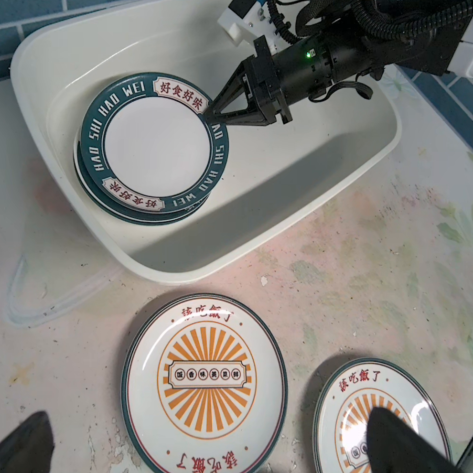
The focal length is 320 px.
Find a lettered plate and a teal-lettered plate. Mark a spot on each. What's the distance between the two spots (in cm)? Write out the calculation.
Lettered plate: at (202, 377), depth: about 35.2 cm
Teal-lettered plate: at (151, 150), depth: about 40.9 cm
Difference in the image plane: about 25.4 cm
Depth difference = 40.9 - 35.2 = 5.7 cm
Total distance = sqrt(difference in the image plane^2 + depth difference^2) = sqrt(25.4^2 + 5.7^2) = 26.0 cm
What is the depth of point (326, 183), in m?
0.481
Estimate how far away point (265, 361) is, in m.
0.368
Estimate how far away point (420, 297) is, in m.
0.468
